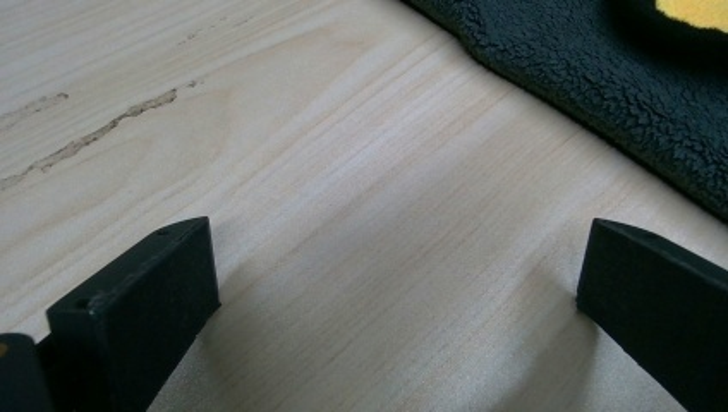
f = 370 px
- pixel (175, 330) vs pixel (637, 96) closest: Pixel (175, 330).
- Euclidean pixel (179, 126)–pixel (175, 330): 7.8 cm.
- pixel (301, 157)–pixel (637, 96) distance: 10.6 cm.
- measured distance pixel (359, 67) to pixel (442, 315): 8.9 cm.
- viewer distance to pixel (359, 67): 13.4 cm.
